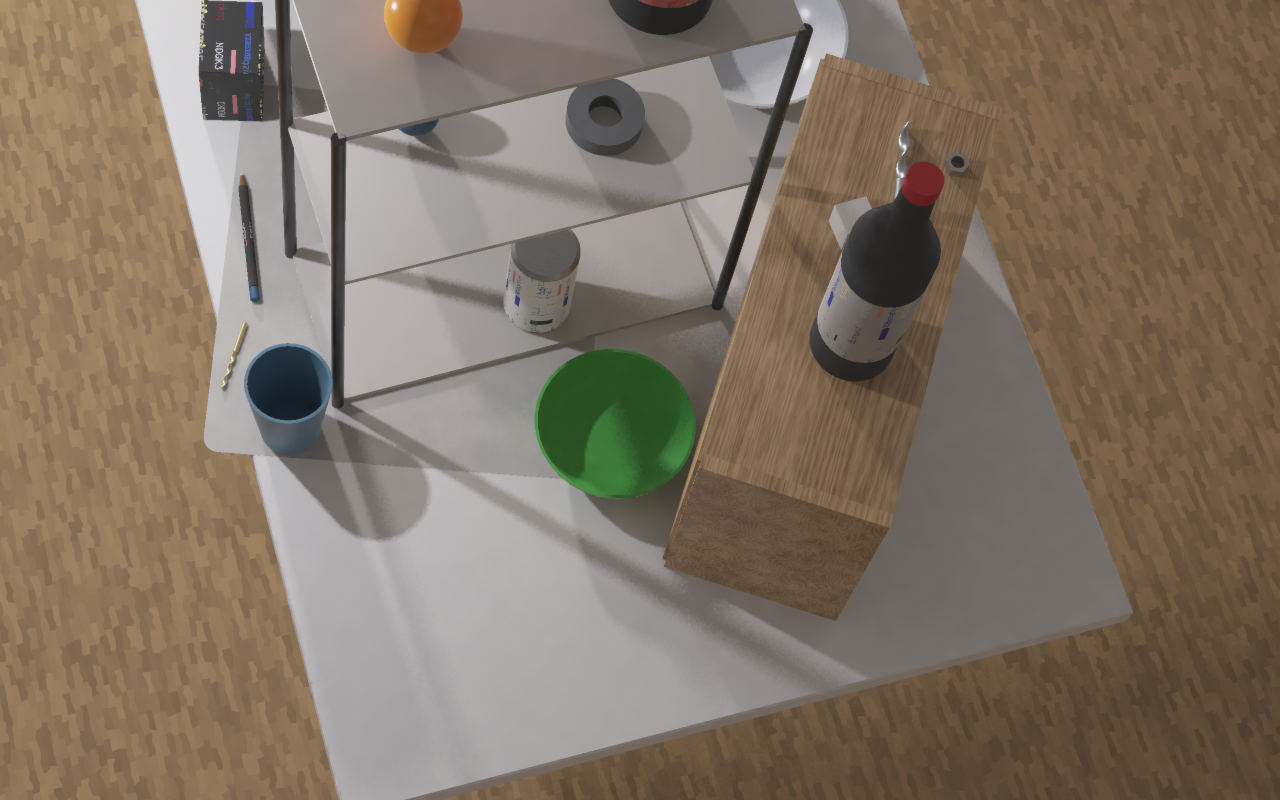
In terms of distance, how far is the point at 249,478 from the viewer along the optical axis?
315.4 cm

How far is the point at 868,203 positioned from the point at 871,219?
218mm

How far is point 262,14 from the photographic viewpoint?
8.074 ft

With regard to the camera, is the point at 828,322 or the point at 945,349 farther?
the point at 945,349

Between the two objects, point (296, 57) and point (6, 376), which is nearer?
point (296, 57)

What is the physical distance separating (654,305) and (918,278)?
19.61 inches

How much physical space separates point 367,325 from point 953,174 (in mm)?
585

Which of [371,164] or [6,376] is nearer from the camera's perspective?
[371,164]

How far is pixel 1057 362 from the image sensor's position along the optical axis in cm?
334.8

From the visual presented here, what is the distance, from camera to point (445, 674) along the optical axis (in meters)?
2.301

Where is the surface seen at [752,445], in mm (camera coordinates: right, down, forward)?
(97, 39, 2152)

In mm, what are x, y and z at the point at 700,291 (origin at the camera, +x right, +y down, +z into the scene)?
(60, -108, 2481)

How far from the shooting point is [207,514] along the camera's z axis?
3.129 m

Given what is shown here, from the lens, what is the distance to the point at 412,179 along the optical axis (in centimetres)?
220.8

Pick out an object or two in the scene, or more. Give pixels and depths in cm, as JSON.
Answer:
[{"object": "can", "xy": [541, 281], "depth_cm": 233.5}, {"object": "pen", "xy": [248, 240], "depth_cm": 244.4}]

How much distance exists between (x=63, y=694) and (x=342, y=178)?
1255 millimetres

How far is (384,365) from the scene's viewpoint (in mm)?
2410

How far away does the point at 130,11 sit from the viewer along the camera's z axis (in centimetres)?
340.4
